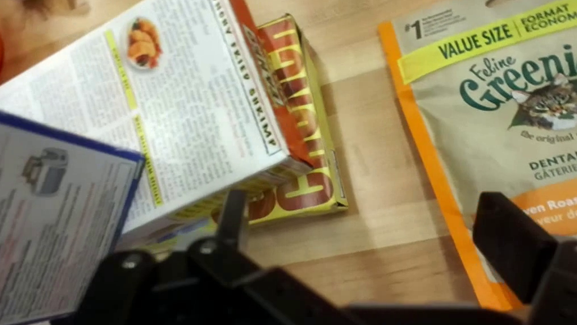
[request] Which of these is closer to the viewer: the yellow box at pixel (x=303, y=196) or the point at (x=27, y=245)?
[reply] the point at (x=27, y=245)
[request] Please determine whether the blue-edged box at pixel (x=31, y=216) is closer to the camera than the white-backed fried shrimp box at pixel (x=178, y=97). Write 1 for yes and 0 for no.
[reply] 1
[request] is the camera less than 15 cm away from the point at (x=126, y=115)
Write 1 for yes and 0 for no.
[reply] 0
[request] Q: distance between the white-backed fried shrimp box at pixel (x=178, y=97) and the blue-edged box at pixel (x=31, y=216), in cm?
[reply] approximately 10.4 cm
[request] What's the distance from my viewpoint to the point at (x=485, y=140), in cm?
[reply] approximately 26.8 cm
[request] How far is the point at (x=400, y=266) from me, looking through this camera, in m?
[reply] approximately 0.303 m
